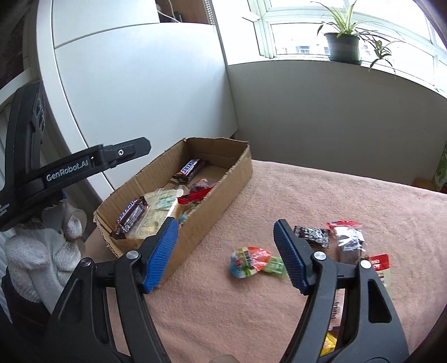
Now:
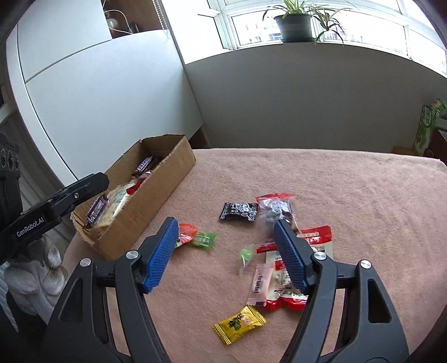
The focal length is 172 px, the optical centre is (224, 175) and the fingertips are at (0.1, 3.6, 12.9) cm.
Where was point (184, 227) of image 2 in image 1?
[255, 252]
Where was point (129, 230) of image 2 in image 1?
[182, 250]
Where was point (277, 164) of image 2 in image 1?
[338, 189]
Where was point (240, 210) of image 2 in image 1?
[314, 236]
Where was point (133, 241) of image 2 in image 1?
[181, 262]
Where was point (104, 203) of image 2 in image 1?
[143, 209]
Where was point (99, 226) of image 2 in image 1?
[137, 238]
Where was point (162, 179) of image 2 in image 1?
[224, 191]
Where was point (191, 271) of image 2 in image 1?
[263, 300]
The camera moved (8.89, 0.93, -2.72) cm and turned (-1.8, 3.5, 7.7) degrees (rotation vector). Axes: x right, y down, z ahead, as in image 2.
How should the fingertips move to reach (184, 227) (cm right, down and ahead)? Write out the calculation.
Match in image 1: (255, 252)
Lens distortion: too large to triangulate
Estimated depth ≈ 21.5 cm
Right of the camera ≈ -5.2 cm
Down from the camera ≈ 6.9 cm
From the fingertips = (right, down, depth) - fingertips = (-5.2, 6.9, 21.5) - (0.1, 3.6, 12.9) = (-5.3, 3.3, 8.6) cm
Would closing now pinch that exact spot? no
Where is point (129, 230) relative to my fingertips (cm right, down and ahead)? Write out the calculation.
Match in image 1: (182, 250)
Lens distortion: too large to triangulate
Estimated depth ≈ 21.5 cm
Right of the camera ≈ -13.9 cm
Down from the camera ≈ 8.0 cm
From the fingertips = (right, down, depth) - fingertips = (-13.9, 8.0, 21.5) - (0.1, 3.6, 12.9) = (-14.0, 4.4, 8.6) cm
Would closing now pinch that exact spot? no
